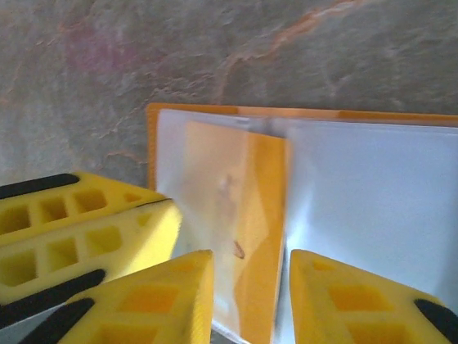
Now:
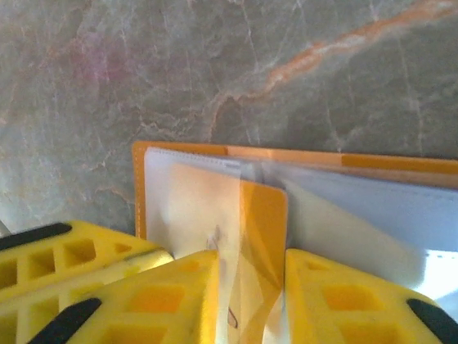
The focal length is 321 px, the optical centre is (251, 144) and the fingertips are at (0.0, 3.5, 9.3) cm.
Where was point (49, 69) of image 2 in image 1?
[59, 45]
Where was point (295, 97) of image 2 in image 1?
[297, 54]
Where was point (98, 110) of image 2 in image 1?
[111, 80]
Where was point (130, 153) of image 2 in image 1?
[143, 117]
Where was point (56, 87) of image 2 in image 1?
[67, 62]
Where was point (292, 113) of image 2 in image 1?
[294, 67]
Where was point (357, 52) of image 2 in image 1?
[348, 14]
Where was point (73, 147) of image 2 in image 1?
[83, 117]
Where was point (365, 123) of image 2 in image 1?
[353, 70]
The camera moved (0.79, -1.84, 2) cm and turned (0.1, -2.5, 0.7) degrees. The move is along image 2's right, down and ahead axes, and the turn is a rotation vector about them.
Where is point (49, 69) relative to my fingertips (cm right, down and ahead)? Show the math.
Same point in image 1: (59, 45)
Lens distortion: small
Corrected for the turn = (59, 45) rotated by (-0.1, 2.5, -0.7) degrees = (76, 50)
Disparity in x = 76 - 49 = 27 px
Pixels from centre = 76 - 251 = -175 px
Depth = (focal length * move right - pixels from centre * move ahead) / disparity = (321 * 0.79 - (-175) * 2) / 27 = (253.59 - (-350)) / 27 = 603.59 / 27 = 22.4 cm
Right of the camera: about -14.3 cm
Down from the camera: about -5.3 cm
From the fingertips = (right, down, depth) - fingertips = (-14.3, -5.3, 22.4) - (0.0, 3.5, 9.3) = (-14.3, -8.8, 13.1) cm
Between the fingers? no
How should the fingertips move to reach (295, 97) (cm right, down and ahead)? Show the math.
Same point in image 1: (297, 54)
Lens distortion: small
Corrected for the turn = (297, 54) rotated by (-0.1, 2.5, -0.7) degrees = (310, 53)
Disparity in y = 53 - 97 = -44 px
Pixels from centre = 53 - 144 = -91 px
Depth = (focal length * move down - pixels from centre * move ahead) / disparity = (321 * (-1.84) - (-91) * 2) / (-44) = (-590.64 - (-182)) / (-44) = -408.64 / (-44) = 9.3 cm
Right of the camera = (x - centre x) * depth / focal length = (295 - 251) * 9.3 / 321 = 1.3 cm
Down from the camera = (y - centre y) * depth / focal length = (97 - 144) * 9.3 / 321 = -1.4 cm
From the fingertips = (right, down, depth) - fingertips = (1.3, -1.4, 9.3) - (0.0, 3.5, 9.3) = (1.3, -4.9, 0.0) cm
Between the fingers? no
